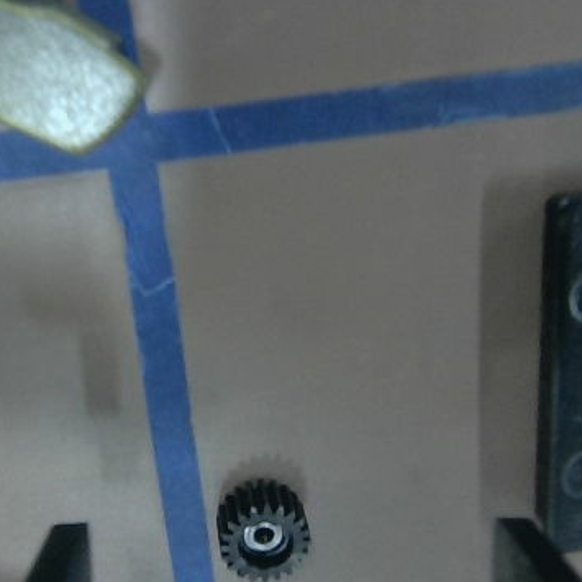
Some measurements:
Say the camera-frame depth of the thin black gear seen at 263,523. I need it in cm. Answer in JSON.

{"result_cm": 18.0}

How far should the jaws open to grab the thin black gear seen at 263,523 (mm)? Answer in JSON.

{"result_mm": 22}

